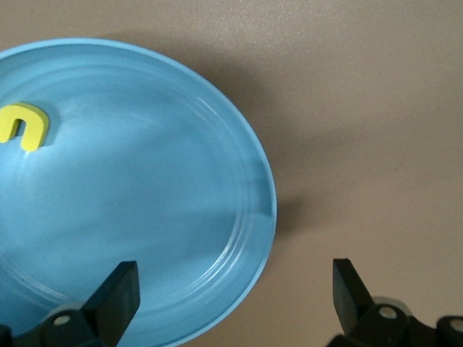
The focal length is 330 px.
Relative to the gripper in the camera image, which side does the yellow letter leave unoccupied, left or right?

right

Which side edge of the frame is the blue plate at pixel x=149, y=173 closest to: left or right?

left

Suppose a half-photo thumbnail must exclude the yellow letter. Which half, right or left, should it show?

right

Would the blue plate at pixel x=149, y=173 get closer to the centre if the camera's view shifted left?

yes

